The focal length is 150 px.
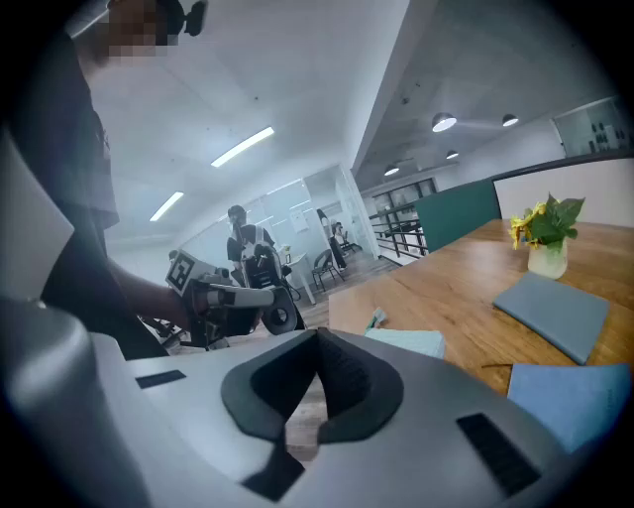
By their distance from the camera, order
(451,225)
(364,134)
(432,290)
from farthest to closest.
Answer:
(364,134) → (451,225) → (432,290)

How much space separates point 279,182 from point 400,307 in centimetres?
340.5

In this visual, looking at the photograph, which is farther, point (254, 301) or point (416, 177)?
point (416, 177)

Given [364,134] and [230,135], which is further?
[230,135]

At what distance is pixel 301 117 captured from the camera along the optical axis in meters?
2.19

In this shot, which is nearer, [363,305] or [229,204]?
[363,305]

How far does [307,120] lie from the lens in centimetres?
227.8

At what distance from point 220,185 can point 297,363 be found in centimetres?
404.0

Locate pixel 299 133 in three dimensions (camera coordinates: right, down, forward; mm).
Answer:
(-371, -2449, 2498)

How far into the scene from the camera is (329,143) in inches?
111.06

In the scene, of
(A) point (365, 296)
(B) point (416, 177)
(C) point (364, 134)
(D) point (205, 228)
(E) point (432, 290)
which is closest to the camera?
(E) point (432, 290)

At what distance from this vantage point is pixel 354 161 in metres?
2.66

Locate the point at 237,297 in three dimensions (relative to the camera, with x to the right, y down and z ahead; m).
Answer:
(-0.110, 0.057, 0.185)

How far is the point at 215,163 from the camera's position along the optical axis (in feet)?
6.55

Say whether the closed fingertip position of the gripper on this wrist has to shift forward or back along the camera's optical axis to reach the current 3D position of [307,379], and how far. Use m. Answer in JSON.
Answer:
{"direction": "back", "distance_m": 0.019}

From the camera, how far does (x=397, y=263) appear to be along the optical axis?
232.5 cm

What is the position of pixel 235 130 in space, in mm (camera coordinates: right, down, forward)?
(-1451, -2190, 1960)

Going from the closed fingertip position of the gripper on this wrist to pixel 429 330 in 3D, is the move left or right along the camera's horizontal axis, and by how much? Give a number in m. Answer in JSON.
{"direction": "right", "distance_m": 0.230}

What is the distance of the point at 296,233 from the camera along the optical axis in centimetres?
322.5

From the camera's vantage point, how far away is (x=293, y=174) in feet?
9.95

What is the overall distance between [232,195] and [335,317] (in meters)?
3.74

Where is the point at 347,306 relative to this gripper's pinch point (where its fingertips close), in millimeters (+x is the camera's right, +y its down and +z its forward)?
(105, 118, 380)

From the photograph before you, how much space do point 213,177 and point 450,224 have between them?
4001mm

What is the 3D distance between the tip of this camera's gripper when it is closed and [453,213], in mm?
1214

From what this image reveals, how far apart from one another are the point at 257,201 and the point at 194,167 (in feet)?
4.98

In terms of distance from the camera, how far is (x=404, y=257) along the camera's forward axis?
2345 millimetres

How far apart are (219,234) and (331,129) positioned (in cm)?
345.0
